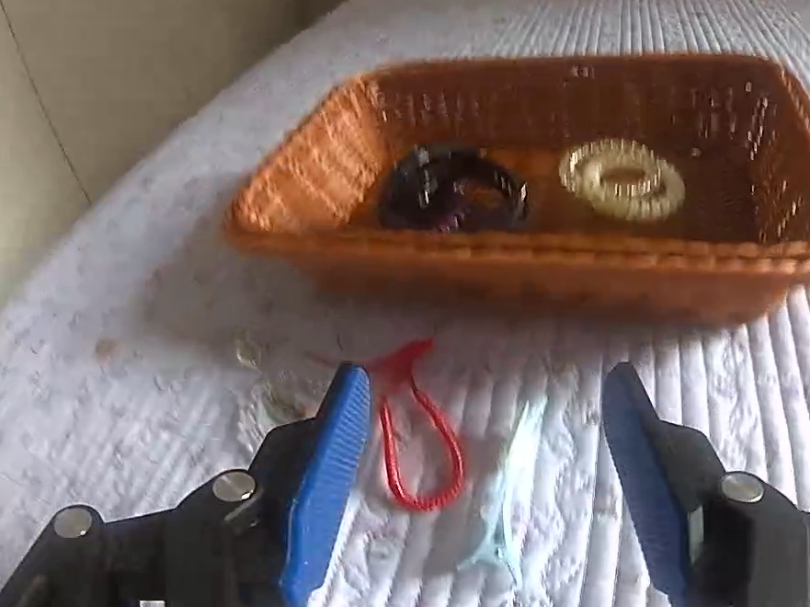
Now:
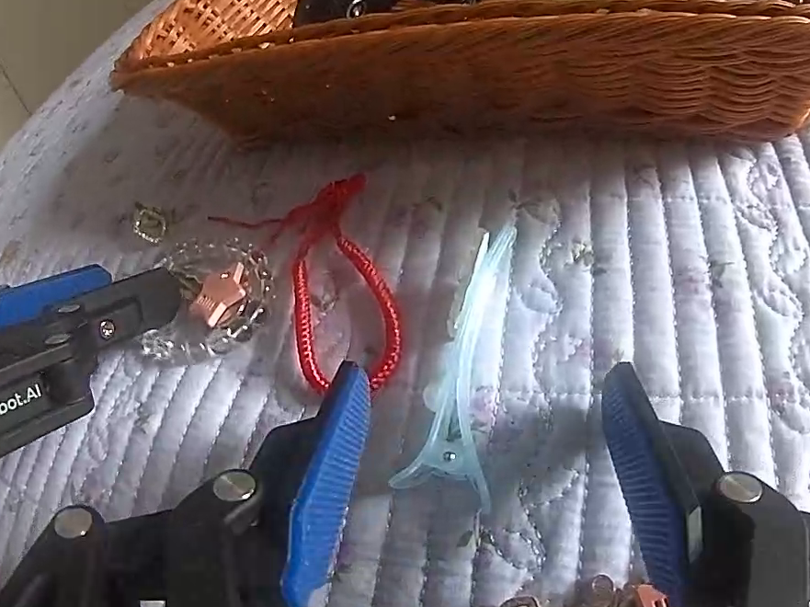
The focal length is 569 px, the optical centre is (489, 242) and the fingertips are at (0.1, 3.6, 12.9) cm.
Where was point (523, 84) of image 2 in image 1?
[555, 286]
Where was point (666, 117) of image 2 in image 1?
[663, 309]
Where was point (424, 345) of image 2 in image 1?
[479, 474]
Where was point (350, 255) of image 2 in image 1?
[423, 403]
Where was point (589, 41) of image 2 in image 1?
[609, 279]
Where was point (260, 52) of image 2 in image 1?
[365, 255]
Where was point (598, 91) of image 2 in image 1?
[611, 293]
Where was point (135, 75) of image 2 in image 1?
[246, 242]
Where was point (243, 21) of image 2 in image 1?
[324, 178]
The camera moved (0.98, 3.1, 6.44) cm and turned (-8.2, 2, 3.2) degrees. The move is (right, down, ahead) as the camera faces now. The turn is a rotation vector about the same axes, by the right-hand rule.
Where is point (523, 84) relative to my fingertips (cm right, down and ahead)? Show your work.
Match in image 1: (555, 286)
Lens distortion: small
Without the rotation = (555, 286) rotated by (8.2, -2, -3.2) degrees = (535, 201)
Shift in y = 201 − 84 = 117 px
Pixels from centre = 201 − 242 = -41 px
Depth = (focal length × move down − pixels from centre × move ahead) ÷ shift = (569 × 3.1 − (-41) × 6.44) ÷ 117 = (1763.9 − (-264.04)) ÷ 117 = 2027.94 ÷ 117 = 17.3 cm
Right of the camera ≈ 1.1 cm
Down from the camera ≈ -5.0 cm
From the fingertips = (right, down, depth) − fingertips = (1.1, -5.0, 17.3) − (0.1, 3.6, 12.9) = (1.0, -8.6, 4.4) cm
Between the fingers? no
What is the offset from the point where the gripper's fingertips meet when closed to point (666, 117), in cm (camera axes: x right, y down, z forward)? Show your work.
Match in image 1: (663, 309)
Lens distortion: too large to triangulate
Depth by eye ≈ 17.3 cm
Right of the camera ≈ 5.7 cm
Down from the camera ≈ -4.0 cm
From the fingertips = (right, down, depth) − fingertips = (5.7, -4.0, 17.3) − (0.1, 3.6, 12.9) = (5.6, -7.6, 4.4) cm
Between the fingers? no
